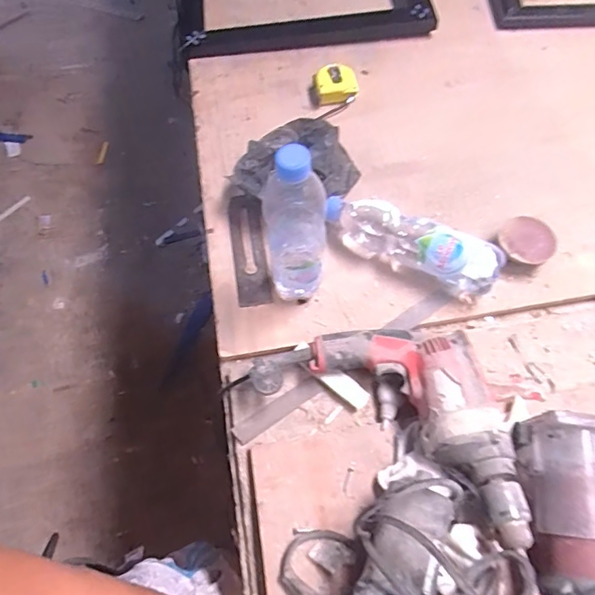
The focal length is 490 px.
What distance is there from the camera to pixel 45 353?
1.450 metres

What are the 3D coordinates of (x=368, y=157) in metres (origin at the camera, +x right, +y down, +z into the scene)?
(0.107, -0.212, 0.742)

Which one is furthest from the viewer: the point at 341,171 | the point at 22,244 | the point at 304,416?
the point at 22,244

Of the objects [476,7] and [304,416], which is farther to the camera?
[476,7]

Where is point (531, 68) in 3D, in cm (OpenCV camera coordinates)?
(39.0, -38.1, 81.6)

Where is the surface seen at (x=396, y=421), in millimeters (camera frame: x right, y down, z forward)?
(113, 143, 563)

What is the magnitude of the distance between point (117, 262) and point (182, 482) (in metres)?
0.728

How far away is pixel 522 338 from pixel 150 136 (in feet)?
5.212

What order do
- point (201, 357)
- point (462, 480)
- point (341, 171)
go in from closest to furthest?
point (462, 480)
point (341, 171)
point (201, 357)

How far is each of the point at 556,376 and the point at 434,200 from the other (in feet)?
0.942

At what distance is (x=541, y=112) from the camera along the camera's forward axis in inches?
30.53

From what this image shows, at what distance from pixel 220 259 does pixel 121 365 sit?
2.964 ft

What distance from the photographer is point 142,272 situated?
5.107ft

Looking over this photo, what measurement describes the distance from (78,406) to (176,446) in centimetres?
31.4

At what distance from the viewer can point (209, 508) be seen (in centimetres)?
125.9

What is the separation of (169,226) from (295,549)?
4.280 ft

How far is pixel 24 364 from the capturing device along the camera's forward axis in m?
1.428

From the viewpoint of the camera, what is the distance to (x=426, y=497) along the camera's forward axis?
462 millimetres

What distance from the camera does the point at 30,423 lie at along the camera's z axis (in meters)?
1.361

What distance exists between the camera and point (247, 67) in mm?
842

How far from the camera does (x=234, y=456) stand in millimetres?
570

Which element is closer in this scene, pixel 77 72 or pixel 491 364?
pixel 491 364

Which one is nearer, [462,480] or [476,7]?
[462,480]
